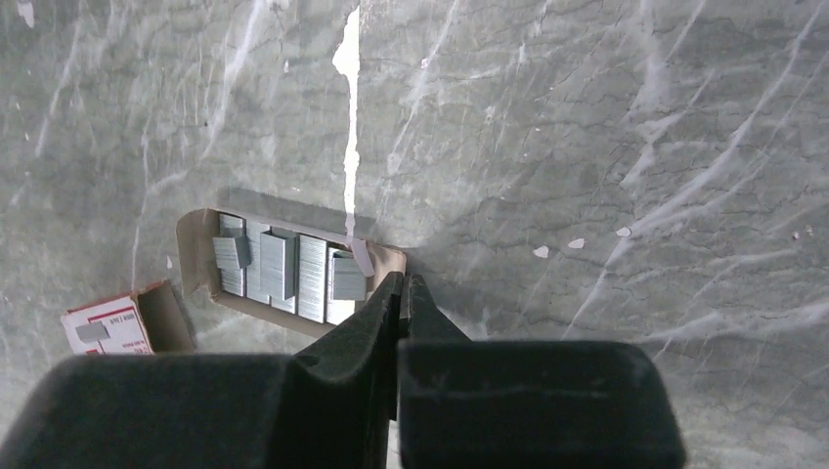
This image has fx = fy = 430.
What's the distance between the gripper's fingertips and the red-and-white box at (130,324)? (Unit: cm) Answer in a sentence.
From the end effector fingertips to the red-and-white box it is 14.3 cm.

